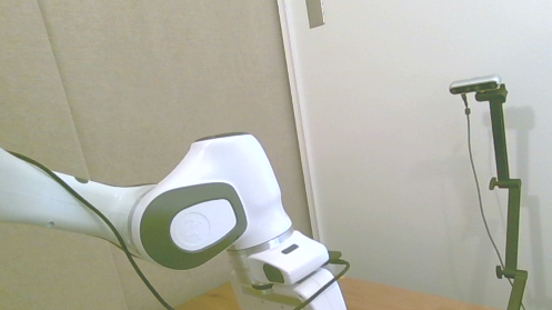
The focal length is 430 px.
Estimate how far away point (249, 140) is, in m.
0.49
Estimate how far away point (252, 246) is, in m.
0.50
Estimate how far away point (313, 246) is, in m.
0.51
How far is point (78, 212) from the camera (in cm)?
47.9
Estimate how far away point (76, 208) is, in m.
0.48
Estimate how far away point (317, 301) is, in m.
0.48
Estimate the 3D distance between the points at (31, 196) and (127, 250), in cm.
11.3
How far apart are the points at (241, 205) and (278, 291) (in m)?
0.13
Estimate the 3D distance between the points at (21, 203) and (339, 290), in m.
0.34
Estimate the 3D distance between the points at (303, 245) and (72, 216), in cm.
25.6
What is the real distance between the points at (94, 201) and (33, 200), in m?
0.06
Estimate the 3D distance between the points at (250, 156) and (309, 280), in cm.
15.5
